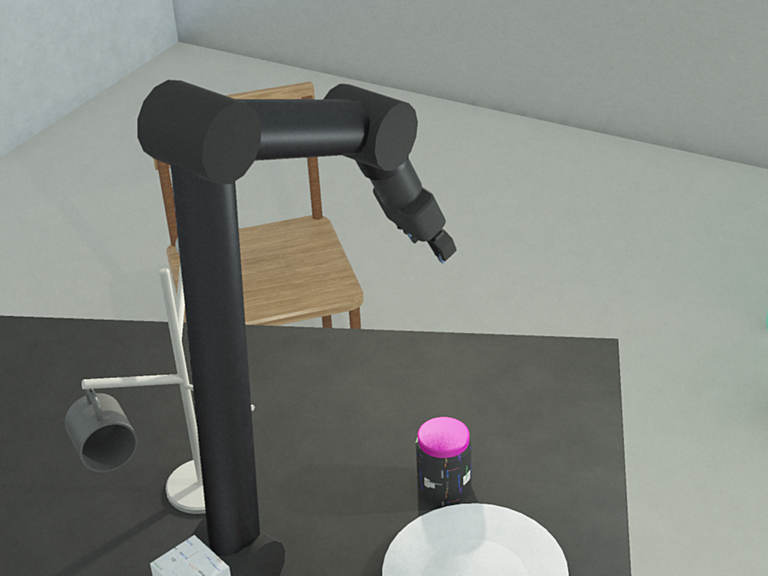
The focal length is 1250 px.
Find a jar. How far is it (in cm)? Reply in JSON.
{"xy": [443, 461], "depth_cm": 183.0}
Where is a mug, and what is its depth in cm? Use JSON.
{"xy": [106, 439], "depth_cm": 183.4}
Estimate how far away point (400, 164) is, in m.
1.635
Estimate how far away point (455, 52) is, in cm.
469.2
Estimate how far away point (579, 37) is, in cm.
439.7
